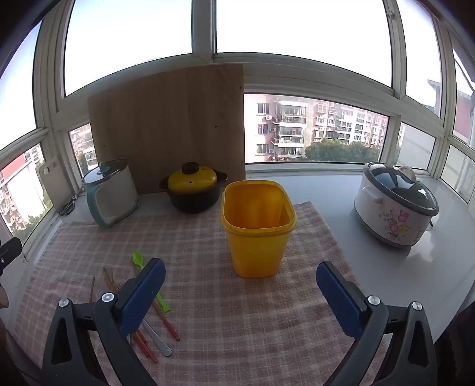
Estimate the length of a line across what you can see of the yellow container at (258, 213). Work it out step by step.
Physical size ~ 18.9 cm
Edges: (248, 180), (273, 274)
Apparent size = sqrt((273 - 248)**2 + (274 - 180)**2) = 97 px
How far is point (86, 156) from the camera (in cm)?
59.7
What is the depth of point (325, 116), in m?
0.627
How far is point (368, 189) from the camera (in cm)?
37.1
